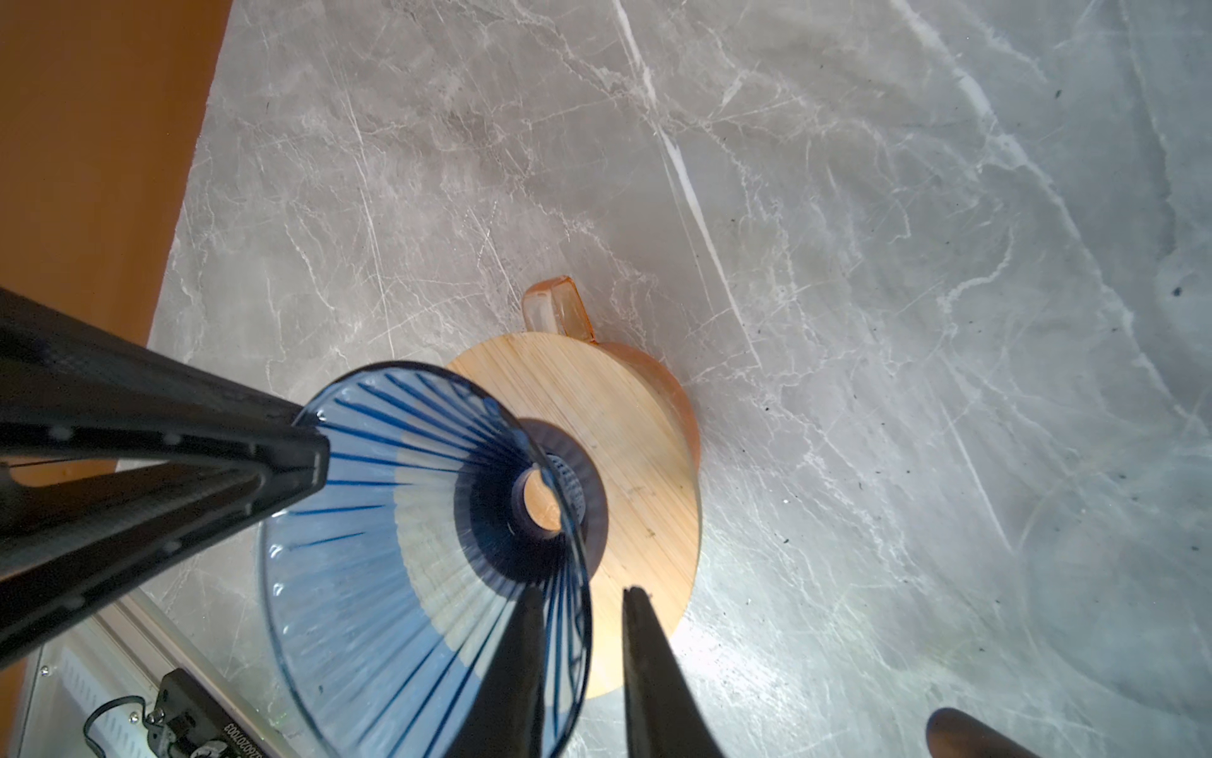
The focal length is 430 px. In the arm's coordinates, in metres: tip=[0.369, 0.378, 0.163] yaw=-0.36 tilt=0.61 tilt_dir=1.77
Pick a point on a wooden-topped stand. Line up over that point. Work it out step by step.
Wooden-topped stand: pixel (603, 393)
Going straight down, the gripper lands at: (587, 607)
Error right in the picture: about -0.010 m, ignoring height (the point only appears right of the landing spot because of the viewpoint)
Error up in the picture: about 0.043 m
Picture right, in the arm's axes = (cos(yaw), sin(yaw)) = (cos(-0.36), sin(-0.36)) = (0.936, -0.352)
Picture up, in the arm's axes = (-sin(yaw), cos(yaw)) = (0.352, 0.936)
Move = error right * picture right + error up * picture up = -0.010 * (0.936, -0.352) + 0.043 * (0.352, 0.936) = (0.006, 0.044) m
New position = tip + move = (0.369, 0.378) + (0.006, 0.044) = (0.375, 0.422) m
Distance to move = sqrt(0.006^2 + 0.044^2) = 0.044 m
Already lined up (within 0.02 m)? 0.044 >= 0.02, so no
